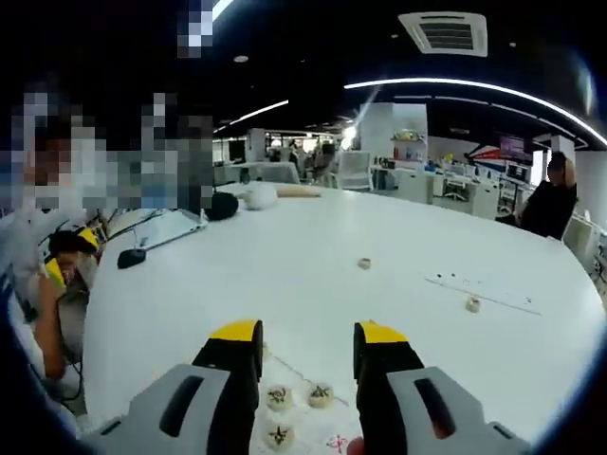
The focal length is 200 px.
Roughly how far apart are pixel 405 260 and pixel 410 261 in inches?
0.43

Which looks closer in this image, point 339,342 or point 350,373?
point 350,373

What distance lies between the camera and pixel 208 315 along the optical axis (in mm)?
261

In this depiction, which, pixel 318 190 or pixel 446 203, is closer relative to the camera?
pixel 318 190

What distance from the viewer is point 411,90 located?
11.204 feet

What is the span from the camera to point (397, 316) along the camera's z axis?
250mm

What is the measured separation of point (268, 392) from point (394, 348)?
150mm

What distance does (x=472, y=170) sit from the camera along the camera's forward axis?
11.222ft

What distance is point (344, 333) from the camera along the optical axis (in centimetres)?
23.4

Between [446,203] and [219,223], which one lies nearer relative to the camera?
[219,223]

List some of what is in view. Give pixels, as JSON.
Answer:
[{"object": "computer mouse", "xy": [133, 255]}]

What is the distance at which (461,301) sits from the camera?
0.247 m

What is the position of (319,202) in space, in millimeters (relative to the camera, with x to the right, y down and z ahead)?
(53, -118, 863)

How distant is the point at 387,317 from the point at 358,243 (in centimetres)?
24.6

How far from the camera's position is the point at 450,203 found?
3.583 meters

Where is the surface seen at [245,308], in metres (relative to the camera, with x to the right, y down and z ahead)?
(-0.095, 0.121, 0.281)

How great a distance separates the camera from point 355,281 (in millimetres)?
340

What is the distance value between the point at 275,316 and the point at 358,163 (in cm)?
253.6
